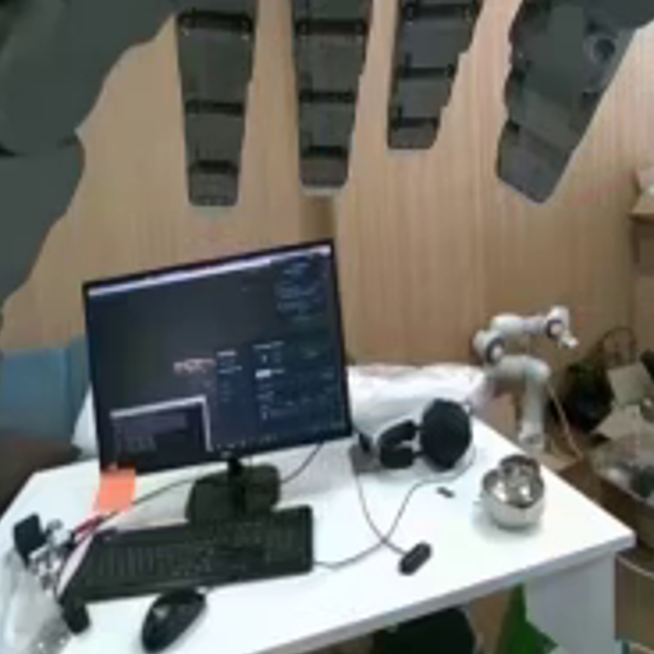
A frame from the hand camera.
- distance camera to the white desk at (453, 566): 3 ft
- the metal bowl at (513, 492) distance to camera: 3 ft
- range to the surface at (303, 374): 3 ft
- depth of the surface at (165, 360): 3 ft
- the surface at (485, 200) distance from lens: 9 ft
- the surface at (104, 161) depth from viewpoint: 8 ft
